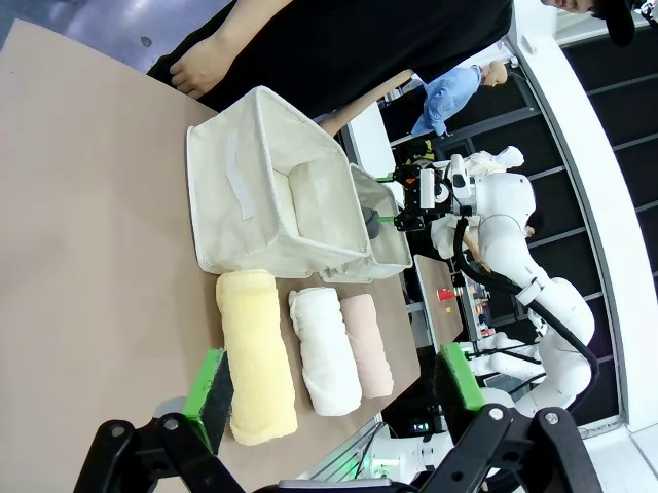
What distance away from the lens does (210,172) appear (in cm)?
47.2

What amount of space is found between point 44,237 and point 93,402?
0.517ft

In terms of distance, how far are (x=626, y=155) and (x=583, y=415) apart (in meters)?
3.112

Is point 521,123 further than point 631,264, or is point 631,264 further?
point 521,123

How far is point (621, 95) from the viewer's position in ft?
10.935

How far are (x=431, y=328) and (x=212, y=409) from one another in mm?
2039

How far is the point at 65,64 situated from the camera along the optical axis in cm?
31.9

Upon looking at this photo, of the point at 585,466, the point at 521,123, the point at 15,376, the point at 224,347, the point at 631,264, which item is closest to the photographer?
the point at 585,466

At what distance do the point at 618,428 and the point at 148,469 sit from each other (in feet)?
15.625

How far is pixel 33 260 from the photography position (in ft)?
0.852

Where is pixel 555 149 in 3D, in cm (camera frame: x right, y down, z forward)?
(281.7, -127.8, 391.2)

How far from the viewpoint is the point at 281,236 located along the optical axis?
412 millimetres

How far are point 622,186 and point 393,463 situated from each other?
13.779 ft

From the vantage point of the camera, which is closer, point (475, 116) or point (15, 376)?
point (15, 376)

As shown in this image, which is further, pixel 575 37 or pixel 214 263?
pixel 575 37

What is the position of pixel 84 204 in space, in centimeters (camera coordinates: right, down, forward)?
(-25.1, -4.9, 32.6)

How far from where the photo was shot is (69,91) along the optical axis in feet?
1.062

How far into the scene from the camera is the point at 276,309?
1.542 ft

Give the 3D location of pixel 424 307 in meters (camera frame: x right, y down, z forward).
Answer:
(0.543, 0.313, 2.057)

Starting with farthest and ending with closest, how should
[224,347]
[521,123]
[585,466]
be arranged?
[521,123]
[224,347]
[585,466]

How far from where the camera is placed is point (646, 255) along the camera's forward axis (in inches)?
121.64

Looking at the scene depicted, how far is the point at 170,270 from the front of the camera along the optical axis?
0.410 meters

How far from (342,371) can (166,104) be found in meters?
0.481
